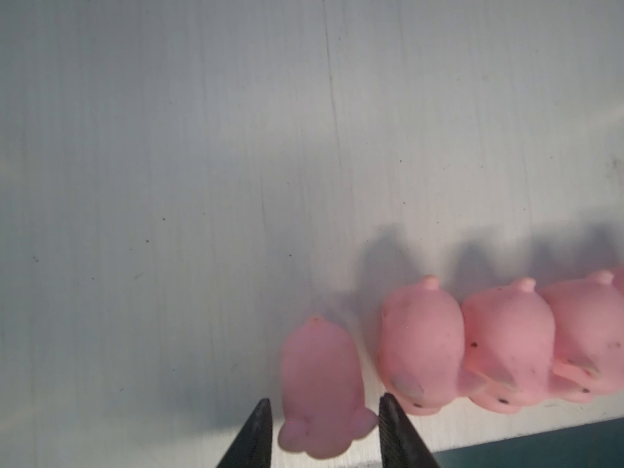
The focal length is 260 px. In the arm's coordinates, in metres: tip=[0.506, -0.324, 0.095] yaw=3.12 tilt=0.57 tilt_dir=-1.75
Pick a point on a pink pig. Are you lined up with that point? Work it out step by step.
Pink pig: at (330, 418)
Going straight down, the gripper lands at: (321, 407)
Offset right in the picture ≈ 0.001 m
Offset up in the picture ≈ 0.003 m
Picture right, in the arm's axes = (cos(yaw), sin(yaw)) = (cos(3.12), sin(3.12)) = (-1.000, 0.022)
Picture up, in the arm's axes = (-sin(yaw), cos(yaw)) = (-0.022, -1.000)
Move = offset right * picture right + offset up * picture up = 0.001 * (-1.000, 0.022) + 0.003 * (-0.022, -1.000) = (-0.001, -0.003) m
Goal = tip + move = (0.506, -0.324) + (-0.001, -0.003) = (0.505, -0.327) m
Distance to move = sqrt((-0.001)^2 + (-0.003)^2) = 0.003 m
Lined up (within 0.02 m)? 0.003 < 0.02, so yes
